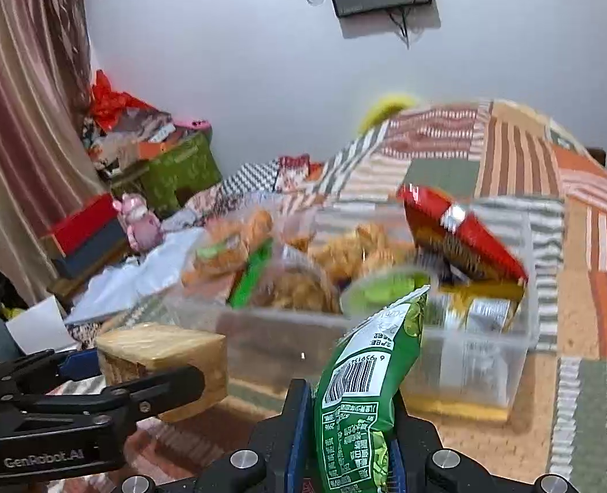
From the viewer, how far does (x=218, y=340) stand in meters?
0.19

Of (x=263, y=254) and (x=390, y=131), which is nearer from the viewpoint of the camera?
(x=263, y=254)

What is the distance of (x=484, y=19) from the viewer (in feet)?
3.67

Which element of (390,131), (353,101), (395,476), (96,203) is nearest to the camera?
(395,476)

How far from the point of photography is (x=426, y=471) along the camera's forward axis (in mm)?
64

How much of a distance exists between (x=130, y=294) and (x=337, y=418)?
32.30 inches

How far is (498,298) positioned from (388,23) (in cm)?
150.6

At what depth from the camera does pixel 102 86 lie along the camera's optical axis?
6.099 ft

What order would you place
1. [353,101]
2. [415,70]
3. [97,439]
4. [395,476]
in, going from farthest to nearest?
[353,101]
[415,70]
[97,439]
[395,476]

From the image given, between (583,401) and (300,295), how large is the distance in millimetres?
204

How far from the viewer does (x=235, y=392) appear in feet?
0.85

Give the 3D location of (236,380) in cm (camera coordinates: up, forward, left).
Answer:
(-10.7, 27.4, 5.7)

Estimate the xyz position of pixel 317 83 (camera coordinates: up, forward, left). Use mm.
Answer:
(772, 1565, -49)

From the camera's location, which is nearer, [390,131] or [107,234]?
[390,131]

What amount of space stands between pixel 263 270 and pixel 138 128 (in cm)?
202.3

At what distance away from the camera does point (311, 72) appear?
154.2 centimetres

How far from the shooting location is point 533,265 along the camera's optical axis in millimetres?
184

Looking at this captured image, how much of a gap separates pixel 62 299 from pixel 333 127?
1.36 meters

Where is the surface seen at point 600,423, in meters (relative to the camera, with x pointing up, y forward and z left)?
(-0.098, 0.138, -0.177)

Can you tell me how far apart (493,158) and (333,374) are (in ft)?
1.68

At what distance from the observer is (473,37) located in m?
1.19

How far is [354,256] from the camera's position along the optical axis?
0.882 ft

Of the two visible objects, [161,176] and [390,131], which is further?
[161,176]
